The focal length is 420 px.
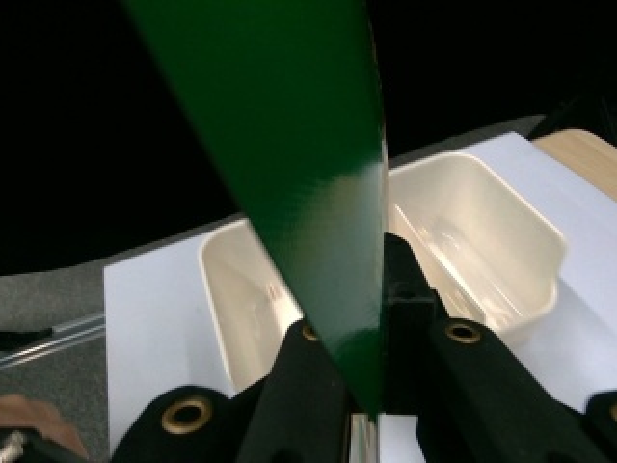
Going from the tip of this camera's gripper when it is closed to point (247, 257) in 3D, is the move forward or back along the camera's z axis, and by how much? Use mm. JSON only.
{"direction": "forward", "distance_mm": 232}

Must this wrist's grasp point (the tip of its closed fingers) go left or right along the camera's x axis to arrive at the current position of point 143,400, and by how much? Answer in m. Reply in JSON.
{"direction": "left", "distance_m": 0.142}

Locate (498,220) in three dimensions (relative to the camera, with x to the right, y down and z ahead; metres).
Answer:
(0.153, -0.009, 0.330)

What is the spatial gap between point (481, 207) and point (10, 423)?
0.34 m

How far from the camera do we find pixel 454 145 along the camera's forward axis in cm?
139.3

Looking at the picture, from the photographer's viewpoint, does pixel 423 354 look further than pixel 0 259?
No

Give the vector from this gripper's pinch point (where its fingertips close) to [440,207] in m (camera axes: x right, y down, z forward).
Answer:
(0.108, -0.028, 0.266)

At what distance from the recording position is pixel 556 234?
27.5 centimetres

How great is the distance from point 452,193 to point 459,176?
1.9 cm

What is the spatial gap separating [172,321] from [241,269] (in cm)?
8.9

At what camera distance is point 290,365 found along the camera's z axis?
0.07 meters

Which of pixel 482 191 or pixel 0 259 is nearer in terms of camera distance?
pixel 482 191

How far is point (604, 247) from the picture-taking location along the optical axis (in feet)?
1.22

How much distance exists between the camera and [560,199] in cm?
42.1

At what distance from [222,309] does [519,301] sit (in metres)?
0.23

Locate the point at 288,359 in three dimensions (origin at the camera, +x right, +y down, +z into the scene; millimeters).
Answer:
(-3, 21, 67)

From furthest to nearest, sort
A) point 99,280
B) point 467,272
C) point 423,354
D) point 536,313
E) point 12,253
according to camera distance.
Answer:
point 99,280, point 12,253, point 467,272, point 536,313, point 423,354

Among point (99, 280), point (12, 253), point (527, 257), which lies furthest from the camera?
point (99, 280)

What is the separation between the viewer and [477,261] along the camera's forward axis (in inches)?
14.48

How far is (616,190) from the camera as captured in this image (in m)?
0.45

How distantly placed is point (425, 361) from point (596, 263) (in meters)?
0.37

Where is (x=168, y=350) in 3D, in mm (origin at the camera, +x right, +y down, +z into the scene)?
(-119, 101, 361)

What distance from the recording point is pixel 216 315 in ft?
0.90

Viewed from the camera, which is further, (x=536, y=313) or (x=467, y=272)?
(x=467, y=272)

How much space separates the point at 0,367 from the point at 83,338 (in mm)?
221

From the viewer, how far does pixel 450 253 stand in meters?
0.38

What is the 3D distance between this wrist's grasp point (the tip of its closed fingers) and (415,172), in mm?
252
